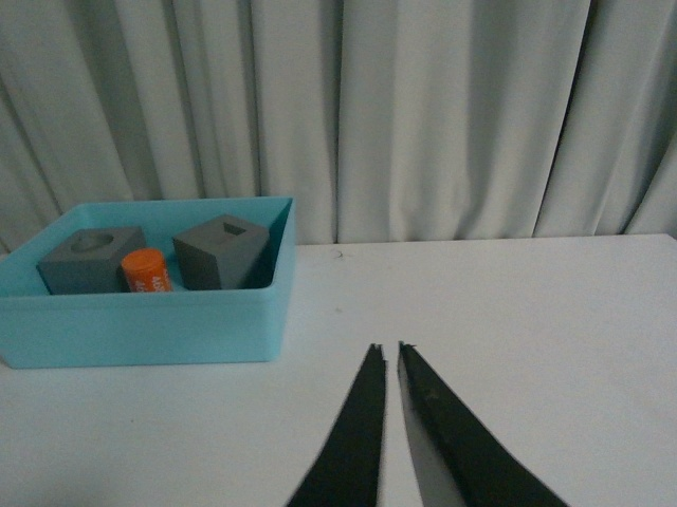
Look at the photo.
the spot at pixel x=556, y=25 / the spot at pixel x=361, y=67 distance (mm)	241
distance from camera to the spot at pixel x=361, y=67 (mm)	529
the spot at pixel x=214, y=485 distance from viewpoint (mm)	346
foreground pick, the spot at pixel x=33, y=221 vs the spot at pixel x=556, y=25	spot at pixel x=556, y=25
the spot at pixel x=187, y=284 depth estimate (mm)	574
